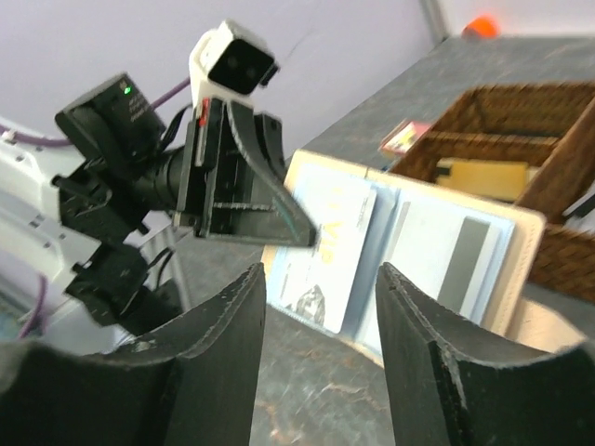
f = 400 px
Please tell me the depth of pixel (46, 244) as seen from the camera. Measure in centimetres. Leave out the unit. 46
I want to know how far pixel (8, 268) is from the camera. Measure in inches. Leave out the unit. 30
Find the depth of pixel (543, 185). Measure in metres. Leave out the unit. 0.32
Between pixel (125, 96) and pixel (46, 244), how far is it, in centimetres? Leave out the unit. 23
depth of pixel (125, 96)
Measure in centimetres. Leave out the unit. 32
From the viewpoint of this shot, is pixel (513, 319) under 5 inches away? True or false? false
